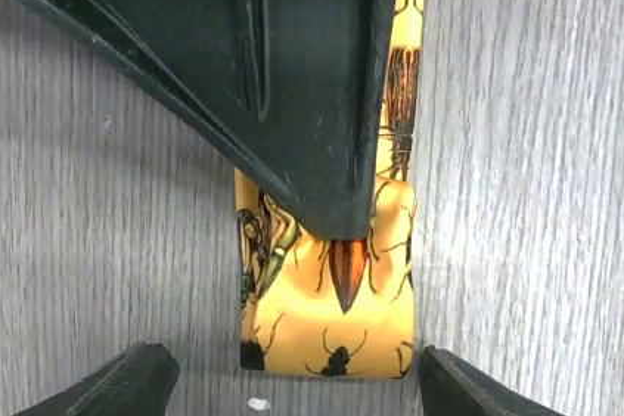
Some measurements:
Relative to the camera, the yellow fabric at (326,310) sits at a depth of 13.0cm.
